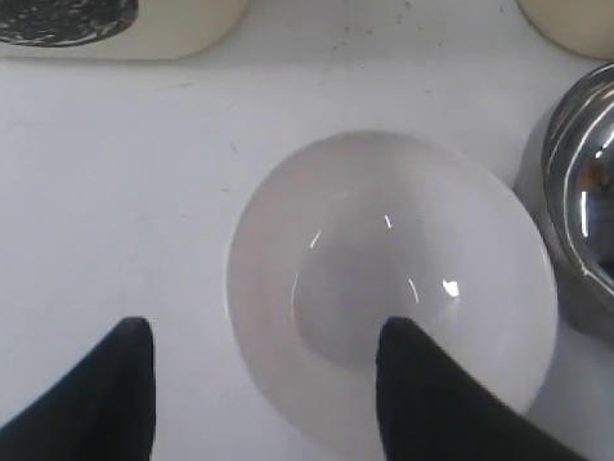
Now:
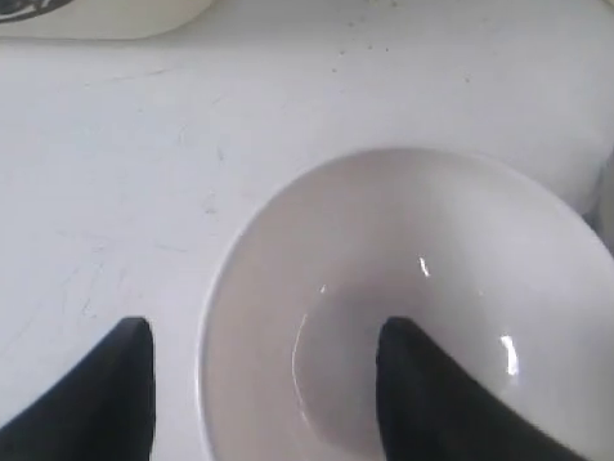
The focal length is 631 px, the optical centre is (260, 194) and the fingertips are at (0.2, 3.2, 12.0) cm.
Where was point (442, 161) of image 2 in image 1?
[405, 143]
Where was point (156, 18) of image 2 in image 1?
[186, 42]
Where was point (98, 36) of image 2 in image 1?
[140, 57]
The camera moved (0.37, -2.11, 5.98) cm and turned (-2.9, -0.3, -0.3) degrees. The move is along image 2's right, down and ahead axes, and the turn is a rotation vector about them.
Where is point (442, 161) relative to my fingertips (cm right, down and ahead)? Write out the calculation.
Match in image 1: (405, 143)
Lens distortion: small
With the camera's turn undone = (405, 143) rotated by (2.9, 0.3, 0.3) degrees = (410, 111)
Shift in y = 111 - 161 = -50 px
Pixels from centre = 111 - 194 = -83 px
Depth = (focal length × move down - pixels from centre × move ahead) / shift = (631 × (-2.11) - (-83) × 5.98) / (-50) = (-1331.41 - (-496.34)) / (-50) = -835.07 / (-50) = 16.7 cm
Right of the camera = (x - centre x) × depth / focal length = (442 - 260) × 16.7 / 631 = 4.8 cm
Down from the camera = (y - centre y) × depth / focal length = (161 - 194) × 16.7 / 631 = -0.9 cm
From the fingertips = (right, down, depth) - fingertips = (4.8, -0.9, 16.7) - (0.2, 3.2, 12.0) = (4.6, -4.1, 4.7) cm
Would the fingertips close on that exact spot? no
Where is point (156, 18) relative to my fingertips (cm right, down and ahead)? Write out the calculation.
Match in image 1: (186, 42)
Lens distortion: small
With the camera's turn undone = (186, 42) rotated by (2.9, 0.3, 0.3) degrees = (189, 7)
Shift in x = 189 - 156 = 33 px
Pixels from centre = 189 - 260 = -71 px
Depth = (focal length × move right - pixels from centre × move ahead) / shift = (631 × 0.37 - (-71) × 5.98) / 33 = (233.47 - (-424.58)) / 33 = 658.05 / 33 = 19.9 cm
Right of the camera = (x - centre x) × depth / focal length = (156 - 260) × 19.9 / 631 = -3.3 cm
Down from the camera = (y - centre y) × depth / focal length = (18 - 194) × 19.9 / 631 = -5.6 cm
From the fingertips = (right, down, depth) - fingertips = (-3.3, -5.6, 19.9) - (0.2, 3.2, 12.0) = (-3.5, -8.8, 7.9) cm
Would the fingertips close on that exact spot? no
